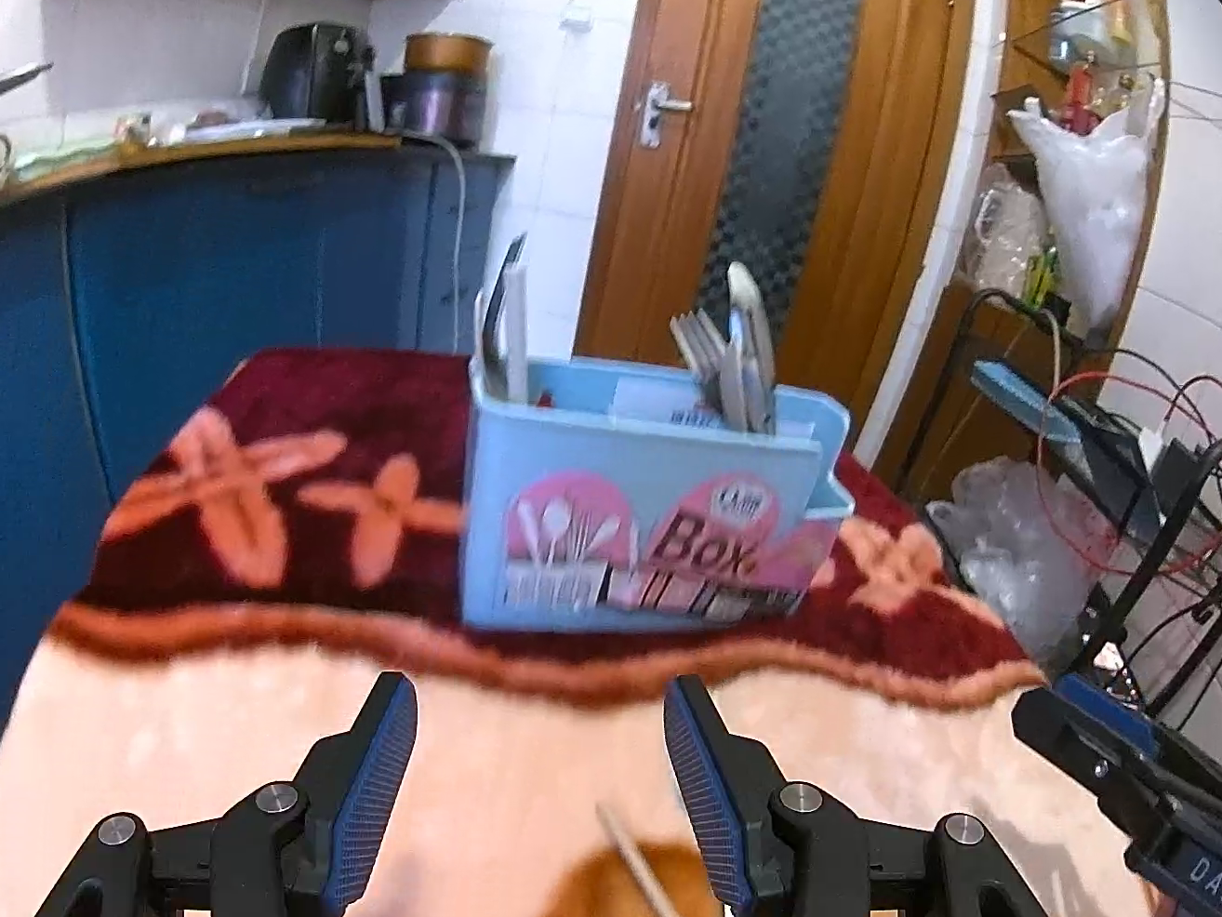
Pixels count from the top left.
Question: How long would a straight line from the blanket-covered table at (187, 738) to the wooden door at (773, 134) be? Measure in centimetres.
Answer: roughly 153.5 centimetres

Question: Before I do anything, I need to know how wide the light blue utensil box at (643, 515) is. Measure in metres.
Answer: Something like 0.125 metres.

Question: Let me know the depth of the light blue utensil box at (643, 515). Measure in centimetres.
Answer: Depth: 22.9 centimetres.

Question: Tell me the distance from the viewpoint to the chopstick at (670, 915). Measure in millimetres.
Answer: It's about 157 millimetres away.

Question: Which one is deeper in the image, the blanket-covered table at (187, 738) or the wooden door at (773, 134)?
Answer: the wooden door

